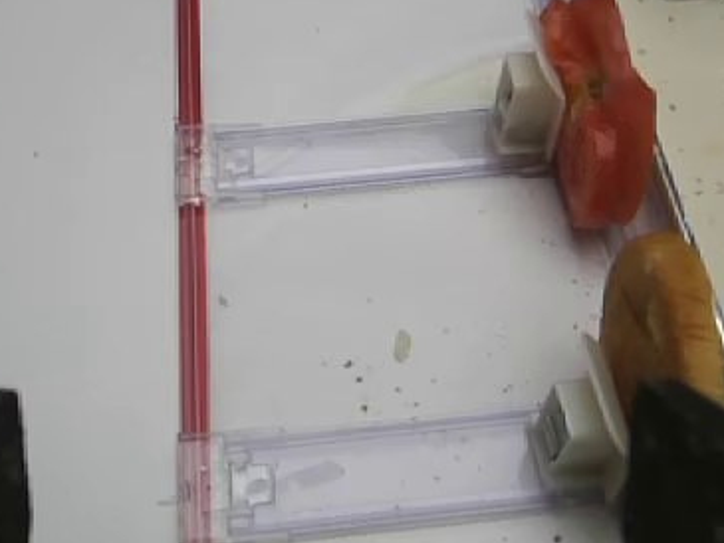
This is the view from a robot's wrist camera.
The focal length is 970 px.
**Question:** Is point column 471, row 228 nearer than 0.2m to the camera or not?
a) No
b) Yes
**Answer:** a

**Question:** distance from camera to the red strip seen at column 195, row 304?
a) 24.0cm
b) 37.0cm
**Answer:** b

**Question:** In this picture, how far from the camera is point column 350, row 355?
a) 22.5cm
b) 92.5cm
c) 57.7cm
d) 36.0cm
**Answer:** d

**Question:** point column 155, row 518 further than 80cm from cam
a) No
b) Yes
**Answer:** a

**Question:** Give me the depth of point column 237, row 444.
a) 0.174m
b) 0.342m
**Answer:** b

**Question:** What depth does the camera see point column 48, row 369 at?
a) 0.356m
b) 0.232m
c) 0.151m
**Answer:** a

